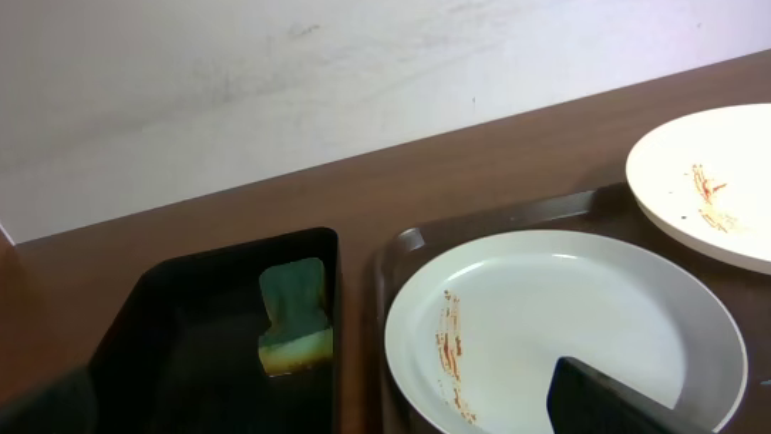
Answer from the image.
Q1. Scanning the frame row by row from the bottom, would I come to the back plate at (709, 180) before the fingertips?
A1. no

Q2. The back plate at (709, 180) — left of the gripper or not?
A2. no

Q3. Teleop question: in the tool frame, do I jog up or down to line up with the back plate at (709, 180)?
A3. down

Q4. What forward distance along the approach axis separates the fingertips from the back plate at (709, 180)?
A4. 25.9 centimetres

